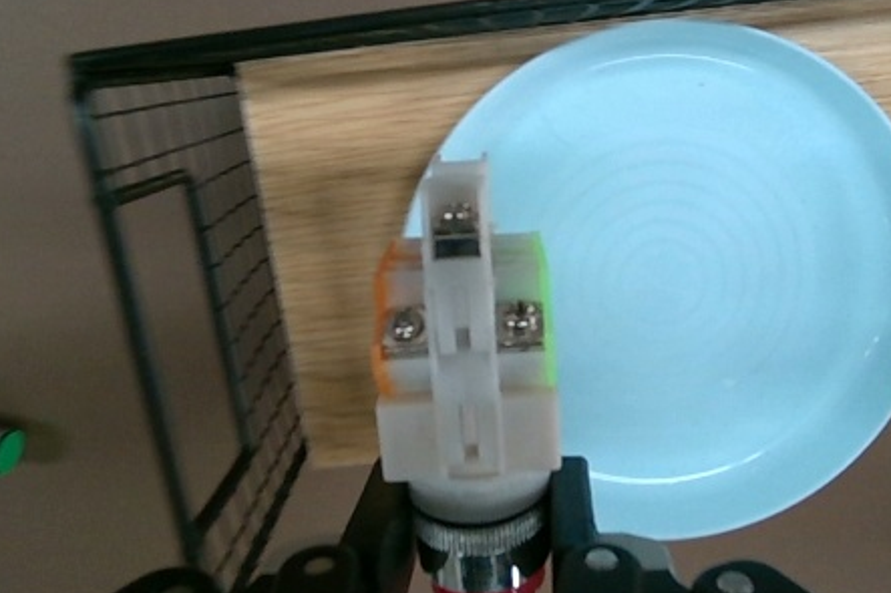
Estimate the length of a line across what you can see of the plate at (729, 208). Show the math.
True span ≈ 18.1 cm
Edges: (624, 26), (816, 489)
Apparent span = √((816 − 624)² + (489 − 26)²) = 501 px
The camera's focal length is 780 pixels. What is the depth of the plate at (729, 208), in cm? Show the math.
Depth = focal length × true span ÷ apparent span = 780 × 18.1 ÷ 501 = 28.2 cm
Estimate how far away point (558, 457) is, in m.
0.13
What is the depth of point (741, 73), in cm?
26.6
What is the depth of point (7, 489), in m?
0.47
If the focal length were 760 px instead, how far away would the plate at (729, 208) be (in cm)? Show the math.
Depth = focal length × true span ÷ apparent span = 760 × 18.1 ÷ 501 = 27.5 cm
